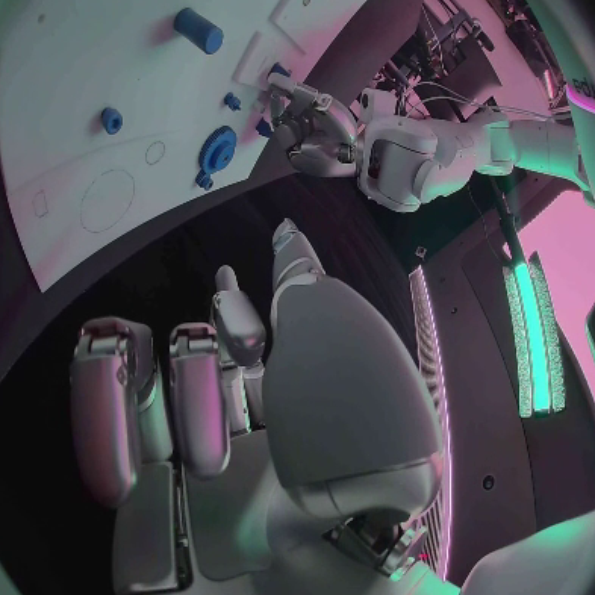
Distance of the spot at 429,288 from the lens?
Close to 2.24 meters.
What's the z-distance of the spot at 445,365 from the camera?
Depth: 1.46 meters.
Any idea how far the spot at 461,239 is from the spot at 429,288?
Looks like 0.80 meters.
